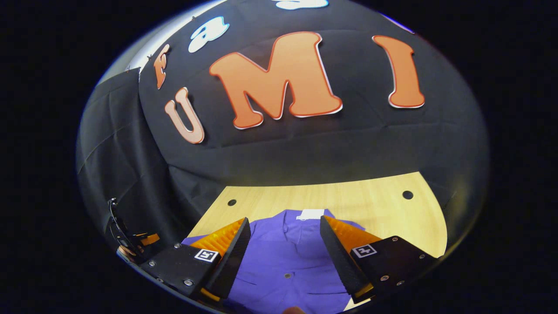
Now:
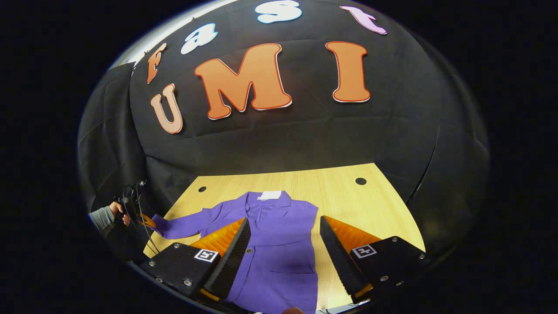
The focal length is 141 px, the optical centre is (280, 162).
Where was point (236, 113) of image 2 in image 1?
[270, 121]
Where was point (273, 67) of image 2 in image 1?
[315, 61]
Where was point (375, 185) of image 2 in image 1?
[420, 198]
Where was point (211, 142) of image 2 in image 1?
[240, 153]
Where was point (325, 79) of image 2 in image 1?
[378, 79]
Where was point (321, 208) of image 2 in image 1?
[367, 228]
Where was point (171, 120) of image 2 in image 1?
[190, 129]
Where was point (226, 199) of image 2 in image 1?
[261, 217]
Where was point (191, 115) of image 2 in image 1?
[212, 123]
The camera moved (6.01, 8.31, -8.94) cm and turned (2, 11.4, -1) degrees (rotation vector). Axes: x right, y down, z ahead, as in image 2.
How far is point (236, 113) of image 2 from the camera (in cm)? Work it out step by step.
In image 1: (270, 121)
Lens distortion: too large to triangulate
Depth ≈ 50.5 cm
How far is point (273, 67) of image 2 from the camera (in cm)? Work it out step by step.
In image 1: (315, 61)
Lens distortion: too large to triangulate
Depth ≈ 37.0 cm
